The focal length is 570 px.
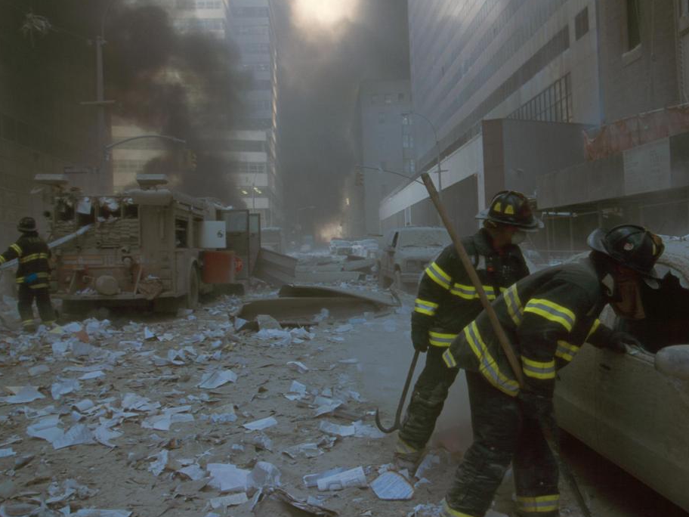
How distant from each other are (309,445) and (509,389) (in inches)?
75.9

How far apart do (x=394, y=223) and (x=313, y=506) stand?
7152 cm

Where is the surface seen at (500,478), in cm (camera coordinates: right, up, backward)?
(70, -98, -253)

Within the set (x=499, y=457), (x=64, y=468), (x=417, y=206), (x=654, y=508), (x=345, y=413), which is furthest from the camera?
(x=417, y=206)

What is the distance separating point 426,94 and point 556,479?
75863 mm

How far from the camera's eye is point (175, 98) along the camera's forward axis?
1086 inches

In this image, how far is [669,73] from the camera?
19.6 metres

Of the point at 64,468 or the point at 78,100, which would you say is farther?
the point at 78,100

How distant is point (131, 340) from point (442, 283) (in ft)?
20.3

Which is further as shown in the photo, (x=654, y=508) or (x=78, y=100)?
(x=78, y=100)

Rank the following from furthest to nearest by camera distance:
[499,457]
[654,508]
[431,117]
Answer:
[431,117] > [654,508] > [499,457]

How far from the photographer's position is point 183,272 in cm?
1055

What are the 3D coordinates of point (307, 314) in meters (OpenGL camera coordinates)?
(-0.63, -0.96, -9.82)

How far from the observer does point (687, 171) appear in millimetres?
16528

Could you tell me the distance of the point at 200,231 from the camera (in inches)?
481

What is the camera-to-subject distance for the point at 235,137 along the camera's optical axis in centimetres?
7407

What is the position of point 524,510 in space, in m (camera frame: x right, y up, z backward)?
(0.85, -1.19, -2.66)

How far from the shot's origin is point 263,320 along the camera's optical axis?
873 centimetres

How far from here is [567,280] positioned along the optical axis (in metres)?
2.34

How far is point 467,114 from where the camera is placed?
5352cm

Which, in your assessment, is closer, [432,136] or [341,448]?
[341,448]

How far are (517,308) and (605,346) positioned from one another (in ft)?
2.29

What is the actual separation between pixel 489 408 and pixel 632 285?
828 mm
